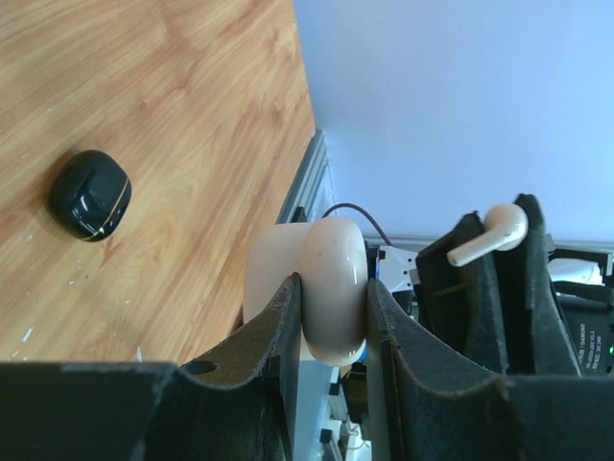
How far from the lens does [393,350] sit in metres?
0.084

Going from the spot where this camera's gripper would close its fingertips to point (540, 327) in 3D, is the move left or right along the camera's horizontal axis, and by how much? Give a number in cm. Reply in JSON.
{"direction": "right", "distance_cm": 9.0}

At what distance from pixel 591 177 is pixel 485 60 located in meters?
0.325

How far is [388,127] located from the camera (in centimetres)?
79.0

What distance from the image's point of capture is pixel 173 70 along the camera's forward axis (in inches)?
14.22

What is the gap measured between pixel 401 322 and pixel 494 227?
0.062m

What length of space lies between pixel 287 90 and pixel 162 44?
12.18 inches

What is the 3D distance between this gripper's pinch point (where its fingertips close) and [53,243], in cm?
19.3

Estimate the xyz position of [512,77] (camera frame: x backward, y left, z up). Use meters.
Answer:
(-0.666, -0.344, 0.256)

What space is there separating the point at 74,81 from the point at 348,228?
0.218 m

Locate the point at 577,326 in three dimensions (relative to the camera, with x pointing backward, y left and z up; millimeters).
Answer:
(-261, -180, -64)

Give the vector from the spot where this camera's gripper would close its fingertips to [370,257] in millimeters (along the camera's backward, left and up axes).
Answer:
(-432, -80, -20)

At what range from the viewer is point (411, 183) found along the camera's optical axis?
0.872m

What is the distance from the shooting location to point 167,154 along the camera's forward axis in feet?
1.173

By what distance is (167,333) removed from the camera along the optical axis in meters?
0.367

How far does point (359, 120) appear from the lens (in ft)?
2.606

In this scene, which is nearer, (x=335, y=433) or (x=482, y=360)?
(x=482, y=360)

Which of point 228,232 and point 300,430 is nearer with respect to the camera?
point 228,232

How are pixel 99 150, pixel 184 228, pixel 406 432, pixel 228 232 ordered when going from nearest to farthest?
pixel 406 432 → pixel 99 150 → pixel 184 228 → pixel 228 232

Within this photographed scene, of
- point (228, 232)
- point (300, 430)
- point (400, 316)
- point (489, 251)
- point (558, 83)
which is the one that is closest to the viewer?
point (400, 316)

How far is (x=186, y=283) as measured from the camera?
1.288 feet

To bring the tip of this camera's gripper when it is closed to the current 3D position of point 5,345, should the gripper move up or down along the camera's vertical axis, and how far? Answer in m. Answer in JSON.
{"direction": "down", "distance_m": 0.042}

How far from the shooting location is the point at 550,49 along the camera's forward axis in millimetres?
622

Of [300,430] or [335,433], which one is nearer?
[300,430]

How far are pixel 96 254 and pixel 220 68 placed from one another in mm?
240

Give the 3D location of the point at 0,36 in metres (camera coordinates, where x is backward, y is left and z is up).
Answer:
(-0.222, 0.155, 0.099)

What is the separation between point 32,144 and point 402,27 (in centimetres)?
58.5
